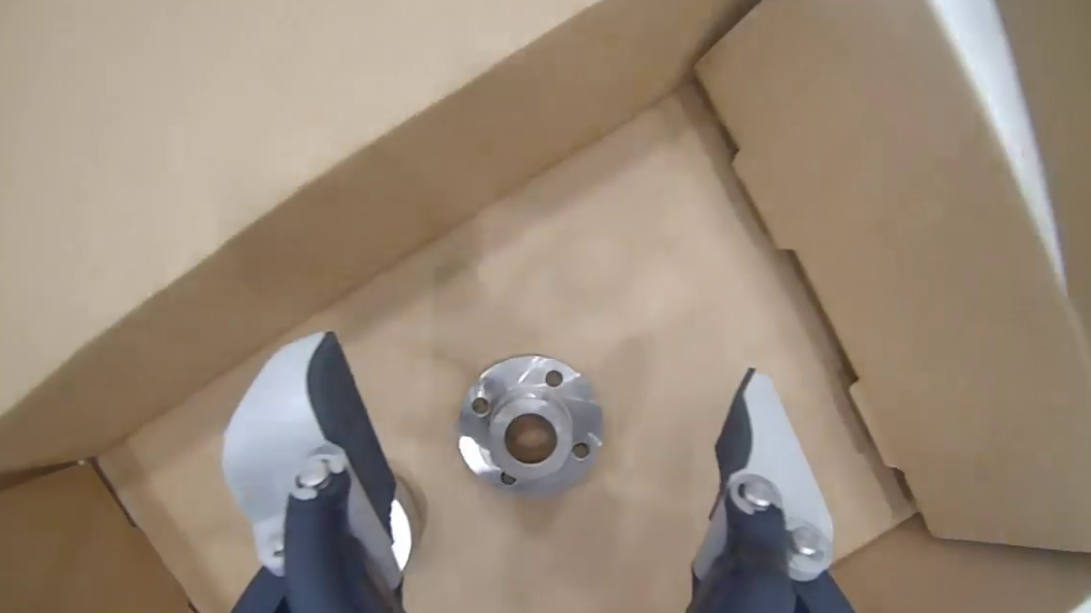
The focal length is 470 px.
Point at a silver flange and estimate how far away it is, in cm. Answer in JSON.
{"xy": [532, 433], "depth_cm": 18.3}
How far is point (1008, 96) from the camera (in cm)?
17.3
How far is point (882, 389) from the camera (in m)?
0.17
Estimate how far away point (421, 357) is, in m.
0.18
